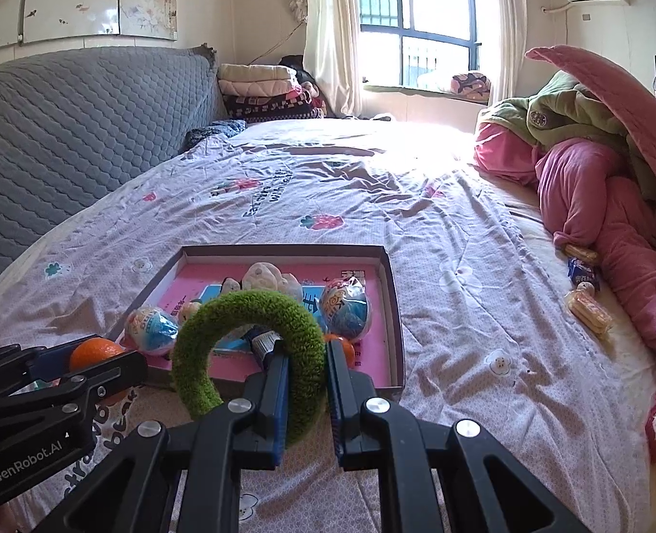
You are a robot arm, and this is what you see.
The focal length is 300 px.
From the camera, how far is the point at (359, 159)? The depth of the point at (359, 159) is 80.0cm.
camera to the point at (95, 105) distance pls Measured from the camera, the point at (95, 105) is 65.6cm away.
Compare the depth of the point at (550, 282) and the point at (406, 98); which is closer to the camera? Of the point at (550, 282) and the point at (406, 98), the camera is closer to the point at (550, 282).
